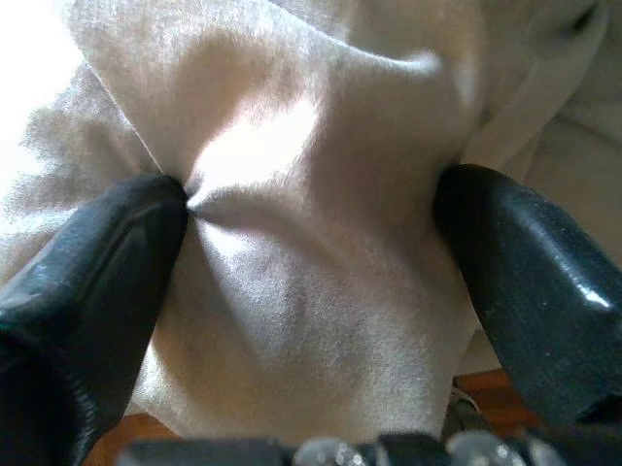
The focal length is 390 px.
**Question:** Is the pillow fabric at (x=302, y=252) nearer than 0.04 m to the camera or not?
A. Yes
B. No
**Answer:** B

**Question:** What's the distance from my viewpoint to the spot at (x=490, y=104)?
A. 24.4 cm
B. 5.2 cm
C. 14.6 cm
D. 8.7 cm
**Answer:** D

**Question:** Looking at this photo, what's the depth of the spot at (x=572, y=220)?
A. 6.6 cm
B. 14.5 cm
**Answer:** A

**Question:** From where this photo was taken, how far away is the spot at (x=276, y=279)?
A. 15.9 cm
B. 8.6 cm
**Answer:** B

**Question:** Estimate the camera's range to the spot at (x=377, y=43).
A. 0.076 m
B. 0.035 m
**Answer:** A

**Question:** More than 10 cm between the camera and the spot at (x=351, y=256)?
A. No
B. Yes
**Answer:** A

